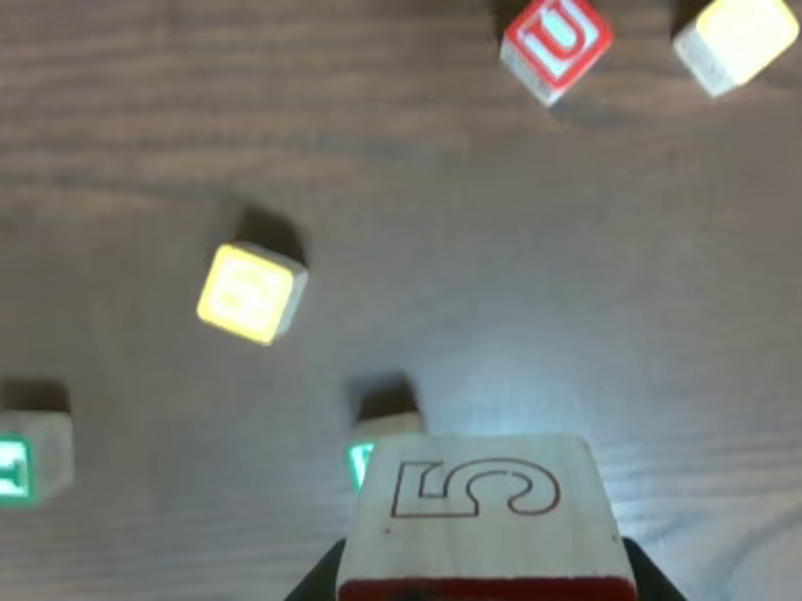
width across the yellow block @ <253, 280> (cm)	3
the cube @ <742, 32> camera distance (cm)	25
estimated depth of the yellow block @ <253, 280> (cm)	26
